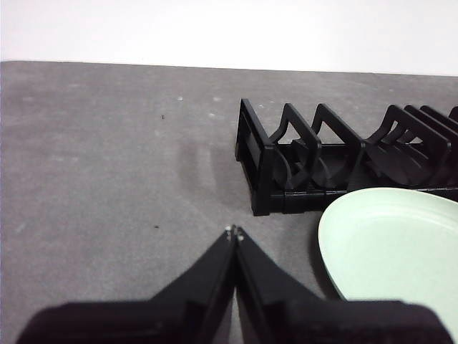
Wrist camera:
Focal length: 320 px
Would a 0.09 meters advance of the TCP along its approach vector fall short of the green plate at (396,250)? Return a boolean. true
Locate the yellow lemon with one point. I can't spot any yellow lemon.
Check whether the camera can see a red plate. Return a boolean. false
